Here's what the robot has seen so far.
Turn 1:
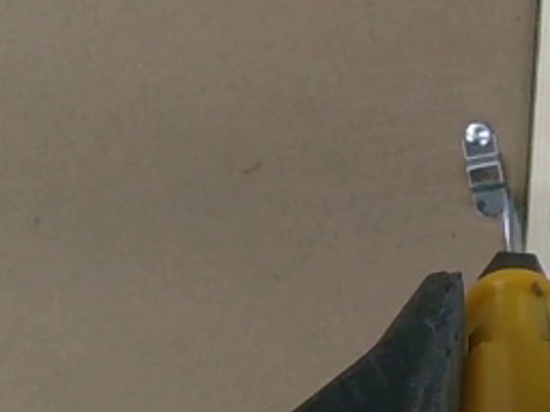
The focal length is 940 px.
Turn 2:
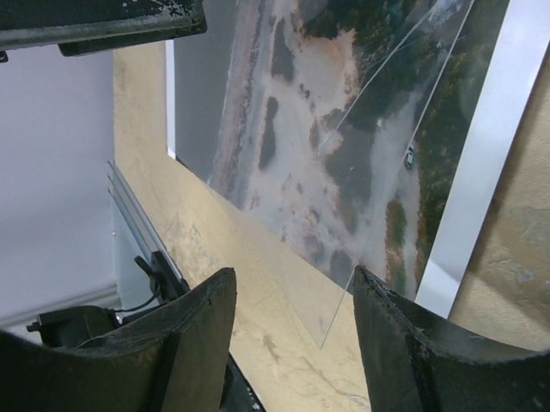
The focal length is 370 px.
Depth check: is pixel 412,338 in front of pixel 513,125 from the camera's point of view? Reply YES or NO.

YES.

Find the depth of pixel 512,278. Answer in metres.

Around 0.133 metres.

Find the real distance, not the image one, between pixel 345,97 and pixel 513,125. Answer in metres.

Around 0.078 metres.

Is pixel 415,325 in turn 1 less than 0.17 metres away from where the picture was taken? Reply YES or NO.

YES.

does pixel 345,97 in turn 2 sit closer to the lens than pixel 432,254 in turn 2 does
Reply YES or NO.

NO.

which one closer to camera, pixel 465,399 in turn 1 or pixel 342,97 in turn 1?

Pixel 465,399 in turn 1.

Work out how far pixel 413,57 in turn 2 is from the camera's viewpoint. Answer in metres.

Around 0.145 metres.

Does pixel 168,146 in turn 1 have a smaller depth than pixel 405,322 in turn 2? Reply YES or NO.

NO.

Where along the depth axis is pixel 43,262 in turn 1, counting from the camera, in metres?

Around 0.238 metres.

